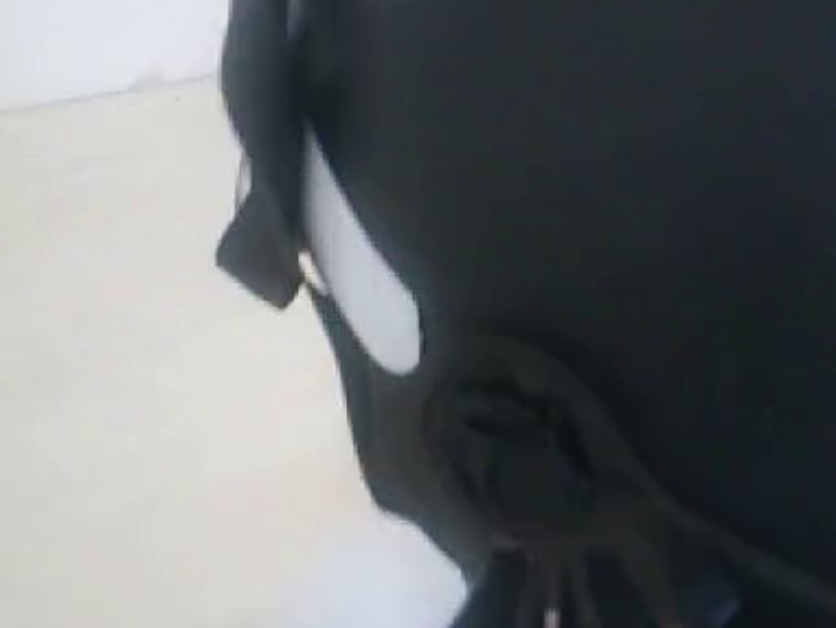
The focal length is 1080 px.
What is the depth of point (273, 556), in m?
0.501
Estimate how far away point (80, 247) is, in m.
0.596
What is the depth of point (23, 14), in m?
0.601
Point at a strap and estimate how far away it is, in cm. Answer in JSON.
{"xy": [266, 128], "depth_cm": 20.9}
